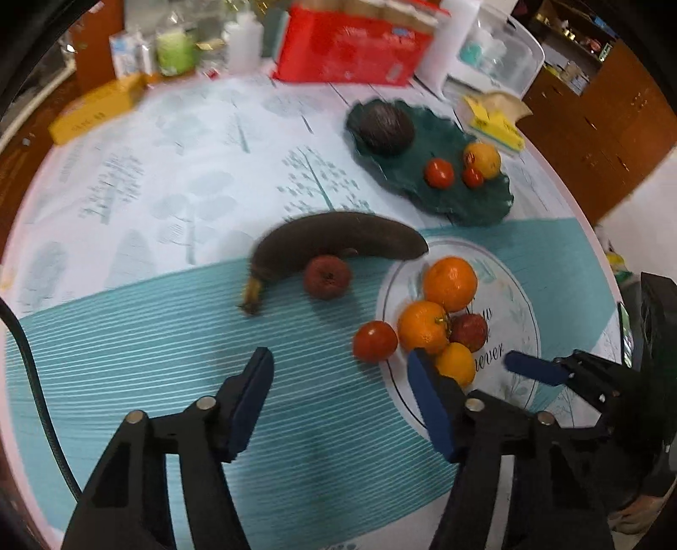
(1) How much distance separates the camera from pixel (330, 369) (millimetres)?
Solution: 170
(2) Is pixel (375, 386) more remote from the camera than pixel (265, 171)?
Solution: No
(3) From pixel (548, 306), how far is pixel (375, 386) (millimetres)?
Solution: 253
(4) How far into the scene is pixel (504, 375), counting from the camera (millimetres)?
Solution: 195
